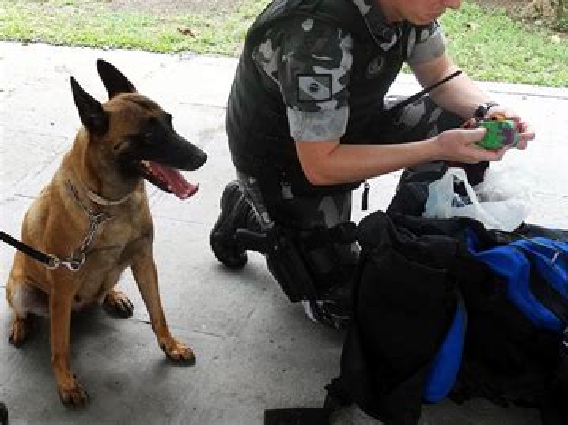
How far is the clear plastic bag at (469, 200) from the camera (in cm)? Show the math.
Opposite edges: (427, 189), (528, 208)
Real size: about 29.7 cm
Apparent size = sqrt((528 - 427)^2 + (208 - 189)^2) = 103 px
Focal length: about 740 px
Depth = focal length * real size / apparent size = 740 * 29.7 / 103 = 213.4 cm
